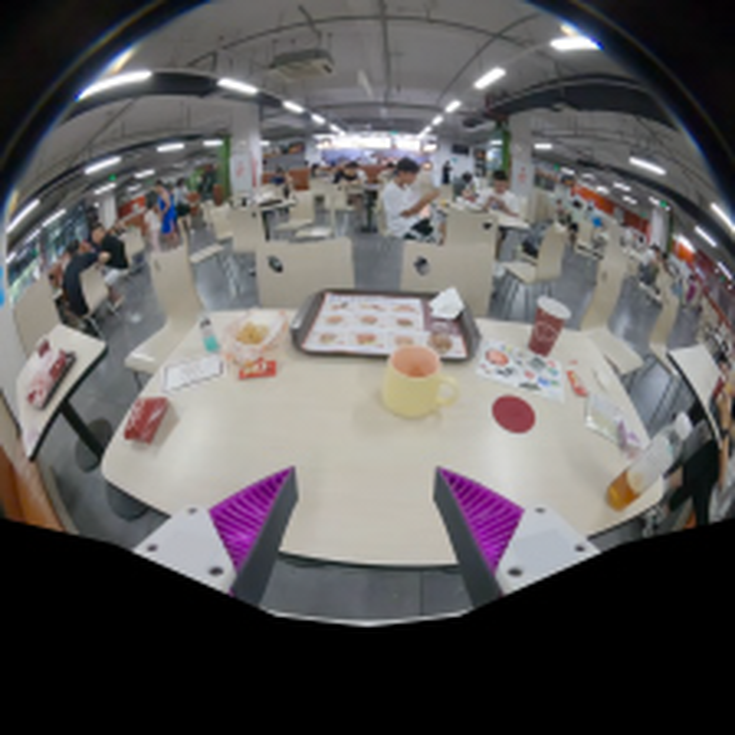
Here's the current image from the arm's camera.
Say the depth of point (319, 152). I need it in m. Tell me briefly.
Its depth is about 6.07 m.
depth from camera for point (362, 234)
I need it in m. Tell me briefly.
Around 4.19 m.
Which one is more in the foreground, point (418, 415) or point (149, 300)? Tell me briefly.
The closer one is point (418, 415).
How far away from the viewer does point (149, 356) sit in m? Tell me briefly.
That's 1.20 m.
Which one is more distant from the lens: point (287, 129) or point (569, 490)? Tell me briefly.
That would be point (287, 129).
